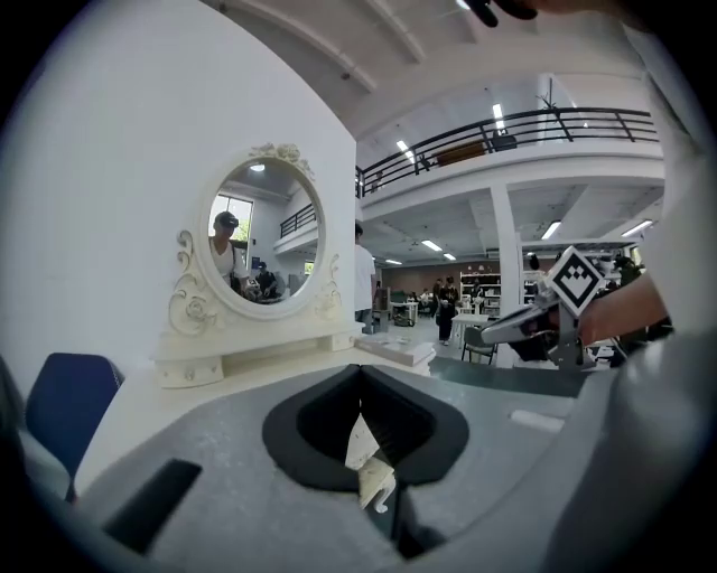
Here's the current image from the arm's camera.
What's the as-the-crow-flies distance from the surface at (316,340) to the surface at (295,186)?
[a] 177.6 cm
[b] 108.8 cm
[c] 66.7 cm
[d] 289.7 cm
[c] 66.7 cm

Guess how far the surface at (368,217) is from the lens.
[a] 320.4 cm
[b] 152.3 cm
[a] 320.4 cm

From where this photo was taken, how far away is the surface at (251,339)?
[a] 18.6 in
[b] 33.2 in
[a] 18.6 in

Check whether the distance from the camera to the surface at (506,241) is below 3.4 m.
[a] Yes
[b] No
[a] Yes

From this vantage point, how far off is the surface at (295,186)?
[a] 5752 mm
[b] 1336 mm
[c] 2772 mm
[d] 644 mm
[d] 644 mm

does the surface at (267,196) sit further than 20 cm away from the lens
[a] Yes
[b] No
[a] Yes

